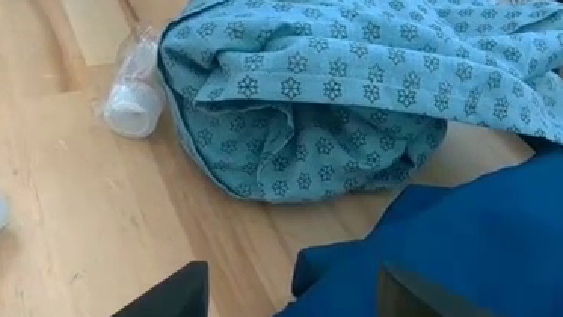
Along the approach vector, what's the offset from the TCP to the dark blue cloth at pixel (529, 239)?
10.6 centimeters

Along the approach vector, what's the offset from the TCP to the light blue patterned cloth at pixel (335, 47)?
13.3 centimeters

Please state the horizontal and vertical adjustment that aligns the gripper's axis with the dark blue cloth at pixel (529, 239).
11.4 centimeters right / 4.1 centimeters down

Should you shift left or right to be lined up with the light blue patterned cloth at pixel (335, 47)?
Right

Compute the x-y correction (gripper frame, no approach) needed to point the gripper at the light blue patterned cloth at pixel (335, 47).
2.5 centimeters right / 4.1 centimeters up

